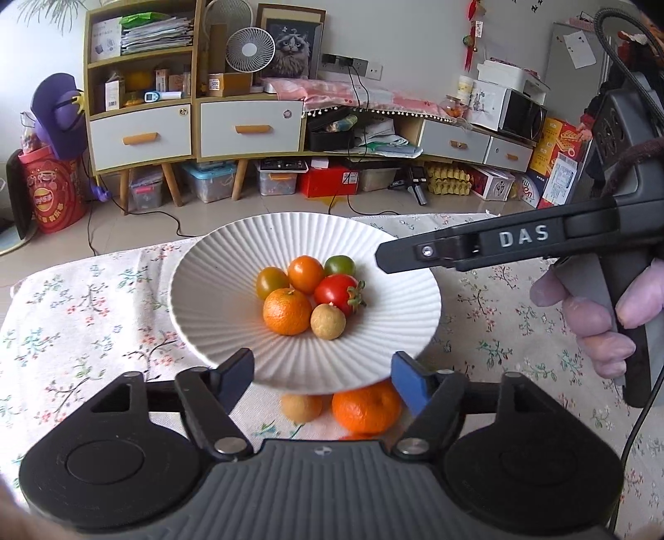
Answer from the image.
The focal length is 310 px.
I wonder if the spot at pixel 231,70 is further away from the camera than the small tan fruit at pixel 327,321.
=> Yes
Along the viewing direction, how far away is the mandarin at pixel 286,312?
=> 21.2 cm
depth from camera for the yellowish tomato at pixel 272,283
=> 24.2 cm
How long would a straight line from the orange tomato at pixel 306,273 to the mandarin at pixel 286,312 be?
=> 4.4 cm
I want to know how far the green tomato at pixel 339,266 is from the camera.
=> 25.8 cm
